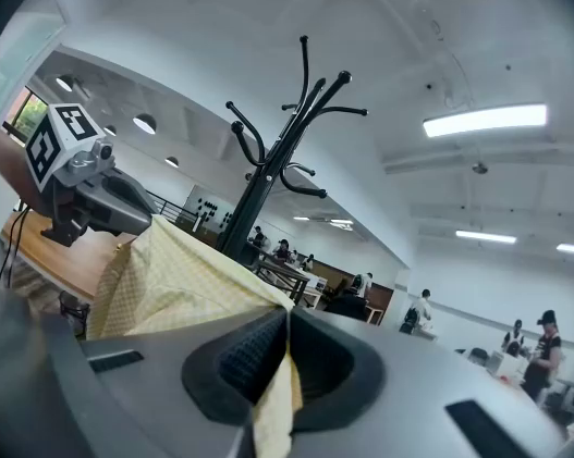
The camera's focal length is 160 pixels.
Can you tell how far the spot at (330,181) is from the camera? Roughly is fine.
2.2 meters
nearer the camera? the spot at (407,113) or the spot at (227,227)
The spot at (227,227)
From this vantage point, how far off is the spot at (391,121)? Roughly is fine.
1.9 meters
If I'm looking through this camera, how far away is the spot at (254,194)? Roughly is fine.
0.3 meters
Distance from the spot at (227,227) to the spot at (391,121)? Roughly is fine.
2.8 meters
